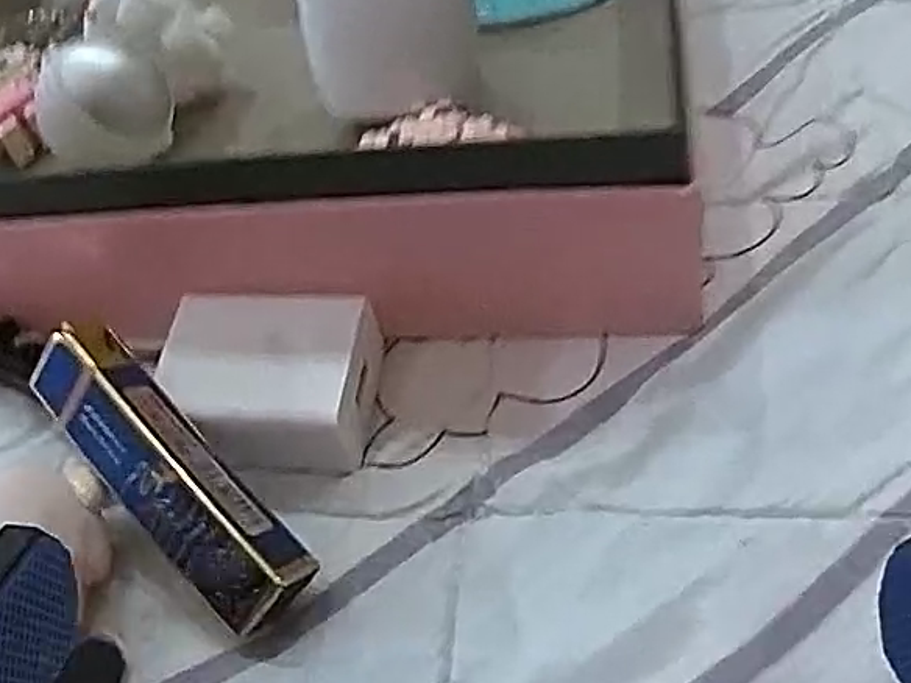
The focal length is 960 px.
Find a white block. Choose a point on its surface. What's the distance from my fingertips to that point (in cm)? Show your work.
Where the fingertips would meet: at (479, 532), depth ≈ 12.9 cm
White block: at (276, 378), depth ≈ 21.6 cm
Forward = object depth - fingertip depth = 21.6 - 12.9 = 8.7 cm
Right of the fingertips ≈ -4.5 cm
Down from the fingertips ≈ -1.1 cm
Distance = sqrt(forward^2 + right^2 + down^2) = sqrt(8.7^2 + (-4.5)^2 + (-1.1)^2) = 9.9 cm
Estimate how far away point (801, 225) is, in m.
0.242
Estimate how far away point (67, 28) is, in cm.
34.7
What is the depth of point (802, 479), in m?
0.193
